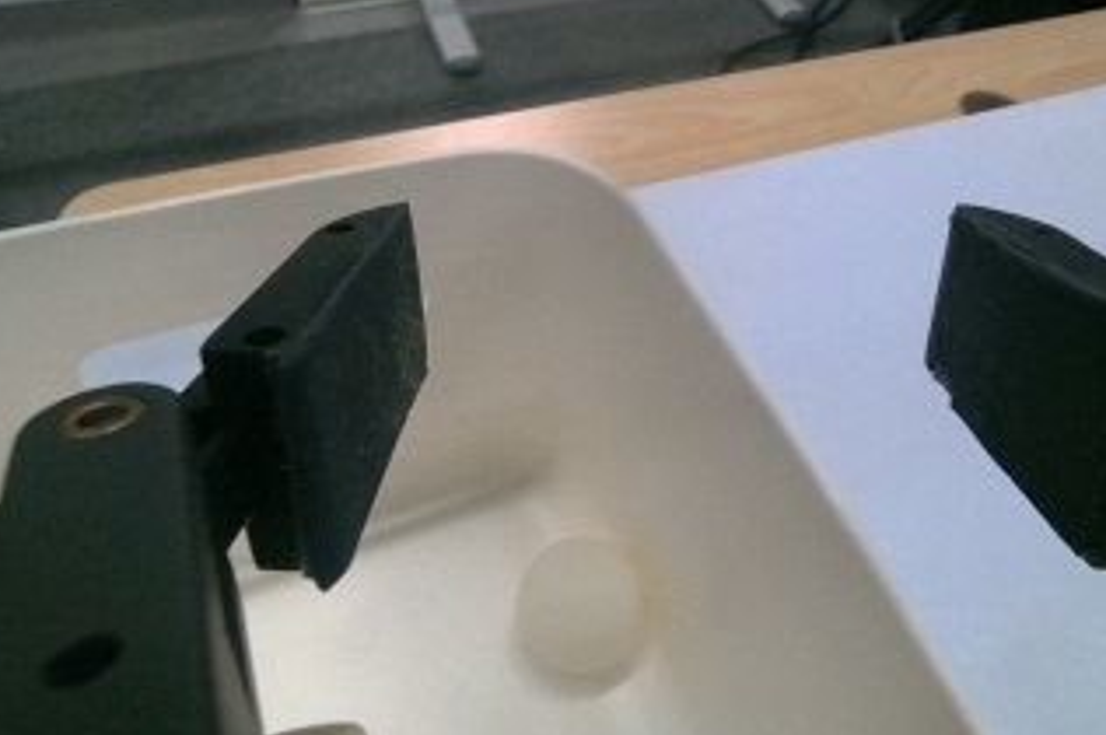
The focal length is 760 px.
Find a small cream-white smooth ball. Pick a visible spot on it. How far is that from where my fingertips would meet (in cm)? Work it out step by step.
Where the fingertips would meet: pixel (663, 289), depth ≈ 10.8 cm
Small cream-white smooth ball: pixel (582, 596), depth ≈ 25.9 cm
Forward = object depth − fingertip depth = 25.9 − 10.8 = 15.1 cm
Right of the fingertips ≈ -2.1 cm
Down from the fingertips ≈ 9.8 cm
Straight-line distance = √(forward² + right² + down²) = √(15.1² + (-2.1)² + 9.8²) = 18.1 cm
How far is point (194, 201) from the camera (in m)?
0.159
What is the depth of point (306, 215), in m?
0.173
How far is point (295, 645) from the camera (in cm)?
24.3
